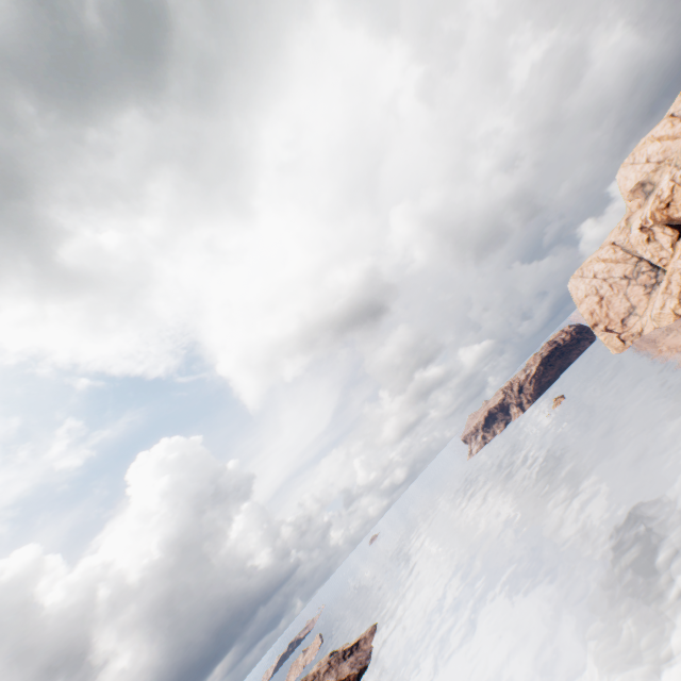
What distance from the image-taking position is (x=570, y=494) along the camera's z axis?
6956 centimetres

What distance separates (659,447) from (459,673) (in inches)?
1955

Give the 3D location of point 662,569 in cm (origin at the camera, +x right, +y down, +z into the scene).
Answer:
(3648, 2599, 3859)

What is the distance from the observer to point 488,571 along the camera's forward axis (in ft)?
243

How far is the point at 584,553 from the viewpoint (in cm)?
5191

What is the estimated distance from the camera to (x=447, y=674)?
58250 millimetres

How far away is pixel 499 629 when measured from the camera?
5547 cm

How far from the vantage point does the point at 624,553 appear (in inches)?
1780

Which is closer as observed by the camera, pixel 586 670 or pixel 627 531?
pixel 586 670

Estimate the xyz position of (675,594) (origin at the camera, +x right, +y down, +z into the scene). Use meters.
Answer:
(34.55, 26.20, 35.16)

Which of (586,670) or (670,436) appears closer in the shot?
(586,670)

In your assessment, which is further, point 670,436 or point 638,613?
point 670,436

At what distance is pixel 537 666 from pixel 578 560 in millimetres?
16392

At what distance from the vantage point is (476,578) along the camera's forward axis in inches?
3024

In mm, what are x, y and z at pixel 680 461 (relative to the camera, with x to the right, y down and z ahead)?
(49547, 17601, 49625)

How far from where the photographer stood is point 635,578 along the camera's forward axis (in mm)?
40750

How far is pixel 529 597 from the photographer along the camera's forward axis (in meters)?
55.2

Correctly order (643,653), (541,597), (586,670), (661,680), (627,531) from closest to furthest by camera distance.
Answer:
(661,680), (643,653), (586,670), (627,531), (541,597)

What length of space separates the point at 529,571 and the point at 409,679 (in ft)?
110

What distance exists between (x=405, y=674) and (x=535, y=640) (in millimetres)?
39021

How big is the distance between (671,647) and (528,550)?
3799 cm

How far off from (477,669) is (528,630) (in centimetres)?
1106

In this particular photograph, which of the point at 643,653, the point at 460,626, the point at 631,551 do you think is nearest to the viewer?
the point at 643,653
